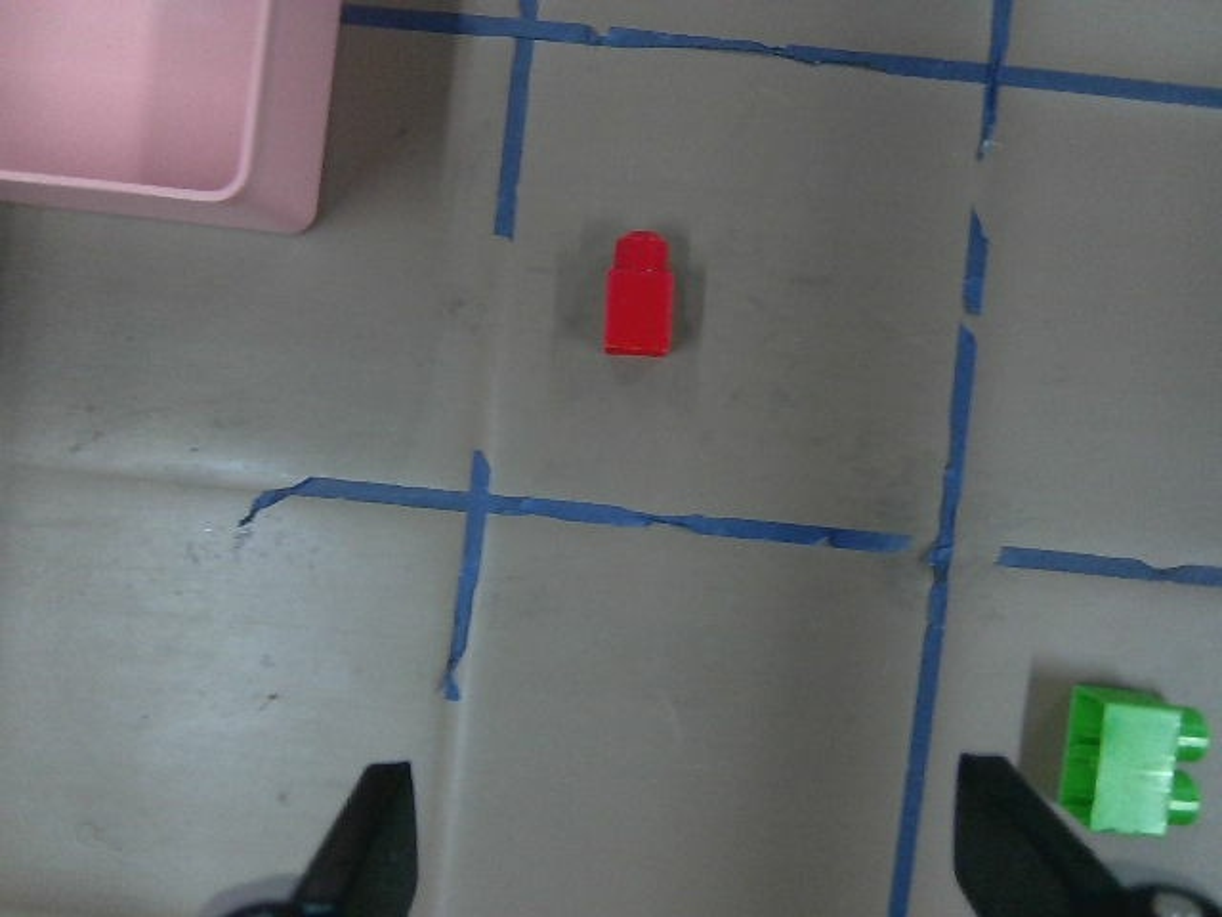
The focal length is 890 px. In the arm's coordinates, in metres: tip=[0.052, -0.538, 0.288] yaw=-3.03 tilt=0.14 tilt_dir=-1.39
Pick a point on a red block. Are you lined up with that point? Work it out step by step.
Red block: at (638, 281)
Going straight down, the gripper lands at: (647, 591)
Gap right in the image ~ -0.002 m
Gap up in the image ~ 0.149 m
Image right, in the arm's axes = (cos(yaw), sin(yaw)) = (cos(-3.03), sin(-3.03)) = (-0.994, -0.111)
Image up, in the arm's axes = (-sin(yaw), cos(yaw)) = (0.111, -0.994)
Move = gap right * image right + gap up * image up = -0.002 * (-0.994, -0.111) + 0.149 * (0.111, -0.994) = (0.019, -0.148) m
Goal = tip + move = (0.052, -0.538) + (0.019, -0.148) = (0.071, -0.686) m
Length of the move = sqrt(0.019**2 + (-0.148)**2) = 0.149 m
Lined up (within 0.02 m)? 0.149 >= 0.02, so no
